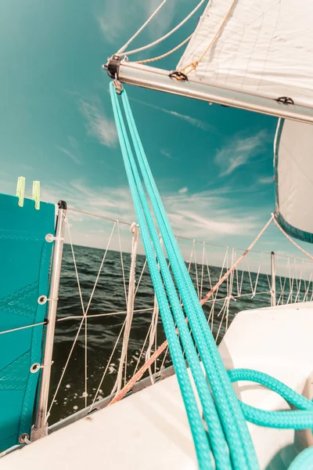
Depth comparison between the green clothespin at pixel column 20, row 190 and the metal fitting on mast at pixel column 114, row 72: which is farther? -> the metal fitting on mast
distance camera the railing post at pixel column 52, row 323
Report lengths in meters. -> 0.664 m
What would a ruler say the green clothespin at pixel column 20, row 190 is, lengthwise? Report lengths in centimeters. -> 7.3 cm
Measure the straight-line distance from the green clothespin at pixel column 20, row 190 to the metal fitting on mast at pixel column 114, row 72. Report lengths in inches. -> 24.0 in
